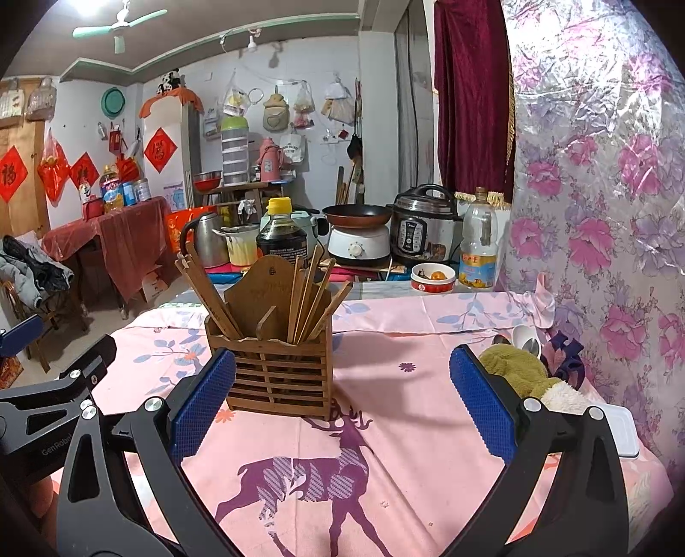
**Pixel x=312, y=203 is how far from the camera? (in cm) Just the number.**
244

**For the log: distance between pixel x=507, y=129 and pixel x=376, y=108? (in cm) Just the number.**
176

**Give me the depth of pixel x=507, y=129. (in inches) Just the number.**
20

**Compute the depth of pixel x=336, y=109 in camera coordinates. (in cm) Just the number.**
205

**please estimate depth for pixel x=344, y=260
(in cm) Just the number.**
92

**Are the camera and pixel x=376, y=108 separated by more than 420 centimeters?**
no

